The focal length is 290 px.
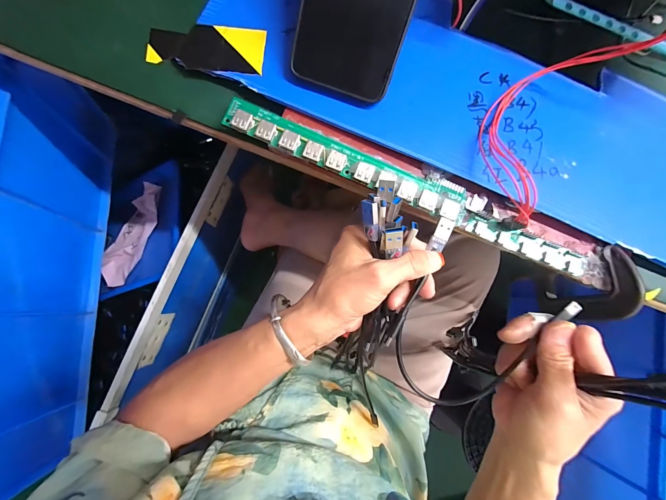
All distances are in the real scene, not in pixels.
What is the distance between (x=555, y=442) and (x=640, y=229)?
0.186 meters

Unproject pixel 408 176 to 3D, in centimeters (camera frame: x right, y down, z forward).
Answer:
(6.1, -5.9, 23.4)

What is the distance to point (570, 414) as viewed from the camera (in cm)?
18.8

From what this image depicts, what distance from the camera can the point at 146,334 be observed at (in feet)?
1.483

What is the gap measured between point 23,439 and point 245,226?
1.255 feet

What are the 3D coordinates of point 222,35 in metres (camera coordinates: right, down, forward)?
(-0.091, -0.176, 0.240)

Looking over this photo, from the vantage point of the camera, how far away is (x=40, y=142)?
0.351 meters

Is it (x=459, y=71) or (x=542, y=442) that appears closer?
(x=542, y=442)

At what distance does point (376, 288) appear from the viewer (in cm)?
19.9

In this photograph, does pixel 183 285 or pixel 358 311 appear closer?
pixel 358 311

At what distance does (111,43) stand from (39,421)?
1.461 ft

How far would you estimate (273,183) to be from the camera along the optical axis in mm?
556

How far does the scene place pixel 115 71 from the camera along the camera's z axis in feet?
0.786

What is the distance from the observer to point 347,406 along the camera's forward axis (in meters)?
0.351

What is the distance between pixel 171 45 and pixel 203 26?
31mm

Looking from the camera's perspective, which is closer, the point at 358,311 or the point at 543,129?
the point at 358,311

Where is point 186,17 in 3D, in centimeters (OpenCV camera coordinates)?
(-12.5, -20.0, 25.1)

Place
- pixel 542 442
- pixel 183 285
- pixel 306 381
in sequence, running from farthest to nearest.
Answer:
1. pixel 183 285
2. pixel 306 381
3. pixel 542 442

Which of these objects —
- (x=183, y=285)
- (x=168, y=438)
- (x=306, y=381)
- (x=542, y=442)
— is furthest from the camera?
(x=183, y=285)

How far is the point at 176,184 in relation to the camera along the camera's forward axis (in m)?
0.559

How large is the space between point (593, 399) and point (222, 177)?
1.717 ft

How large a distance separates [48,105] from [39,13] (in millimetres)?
164

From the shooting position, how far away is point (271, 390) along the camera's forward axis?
0.348 meters
